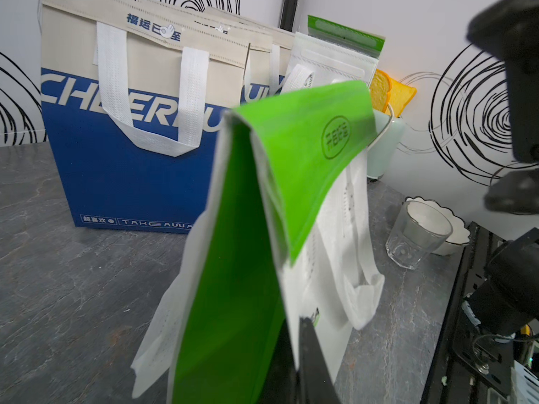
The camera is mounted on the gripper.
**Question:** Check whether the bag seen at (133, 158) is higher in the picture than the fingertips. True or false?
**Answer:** True.

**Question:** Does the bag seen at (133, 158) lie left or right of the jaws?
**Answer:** left

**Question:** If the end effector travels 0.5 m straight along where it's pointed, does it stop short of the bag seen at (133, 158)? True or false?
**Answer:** False.

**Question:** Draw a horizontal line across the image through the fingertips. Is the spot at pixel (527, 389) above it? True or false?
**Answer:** False.

